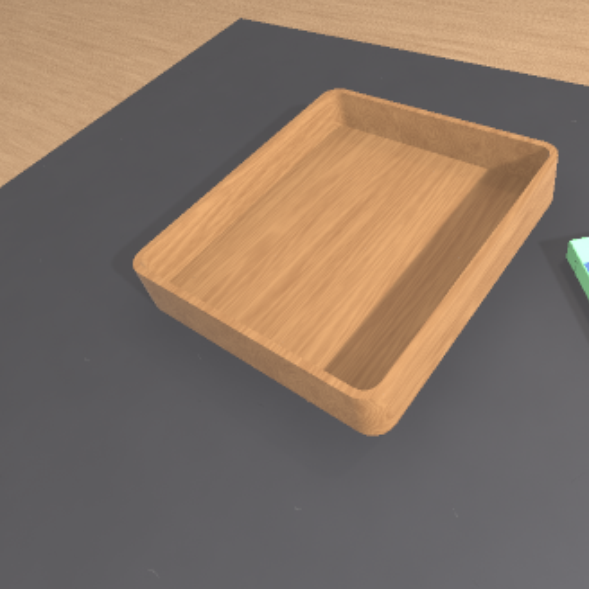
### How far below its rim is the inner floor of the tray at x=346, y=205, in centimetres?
3

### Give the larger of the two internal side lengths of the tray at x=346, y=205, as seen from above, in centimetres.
20

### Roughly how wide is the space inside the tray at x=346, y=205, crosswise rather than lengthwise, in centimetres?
17

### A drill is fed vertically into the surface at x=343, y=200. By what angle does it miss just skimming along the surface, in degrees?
90

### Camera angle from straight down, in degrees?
42

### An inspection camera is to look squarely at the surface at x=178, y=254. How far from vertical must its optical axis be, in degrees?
90

